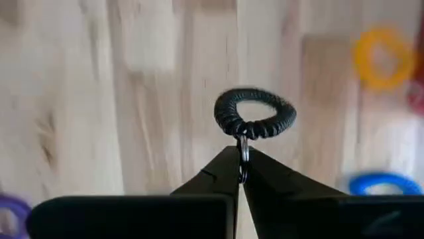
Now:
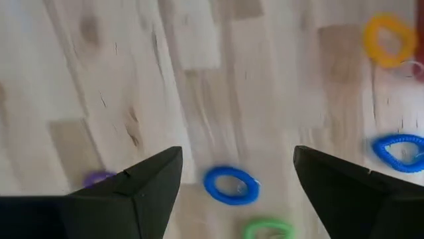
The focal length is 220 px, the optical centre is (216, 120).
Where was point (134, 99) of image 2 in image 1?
[58, 102]
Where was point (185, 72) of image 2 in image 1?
[129, 74]
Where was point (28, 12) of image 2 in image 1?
out of view
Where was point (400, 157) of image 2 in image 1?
hidden
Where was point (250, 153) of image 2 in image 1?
hidden
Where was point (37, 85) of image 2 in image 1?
out of view
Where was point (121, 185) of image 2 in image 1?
on the gripper
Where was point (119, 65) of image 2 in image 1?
[43, 54]
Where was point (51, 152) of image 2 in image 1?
out of view
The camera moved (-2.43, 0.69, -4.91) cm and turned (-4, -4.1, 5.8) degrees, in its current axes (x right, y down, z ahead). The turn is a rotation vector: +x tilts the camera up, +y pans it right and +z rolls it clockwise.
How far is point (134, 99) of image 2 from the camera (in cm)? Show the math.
In image 1: (58, 102)
Lens distortion: small
With the camera's turn undone = (58, 102) rotated by (4, 4.1, -5.8) degrees = (78, 102)
Disparity in x = 78 - 134 = -56 px
Pixels from centre = 78 - 216 = -138 px
Depth = (focal length · move right - pixels from centre · move ahead) / disparity = (220 · (-2.43) - (-138) · (-4.91)) / (-56) = (-534.6 - 677.58) / (-56) = -1212.18 / (-56) = 21.6 cm
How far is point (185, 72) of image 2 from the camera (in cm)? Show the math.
In image 1: (129, 74)
Lens distortion: small
With the camera's turn undone = (129, 74) rotated by (4, 4.1, -5.8) degrees = (141, 67)
Disparity in x = 141 - 185 = -44 px
Pixels from centre = 141 - 216 = -75 px
Depth = (focal length · move right - pixels from centre · move ahead) / disparity = (220 · (-2.43) - (-75) · (-4.91)) / (-44) = (-534.6 - 368.25) / (-44) = -902.85 / (-44) = 20.5 cm
